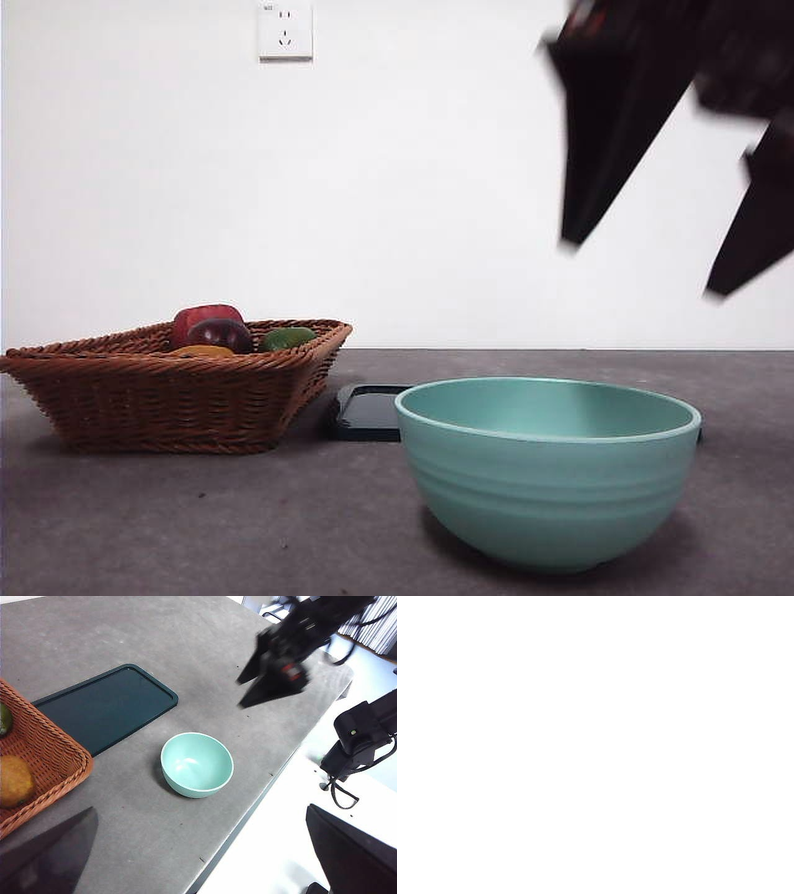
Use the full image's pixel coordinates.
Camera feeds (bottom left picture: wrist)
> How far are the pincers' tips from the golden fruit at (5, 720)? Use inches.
16.9 inches
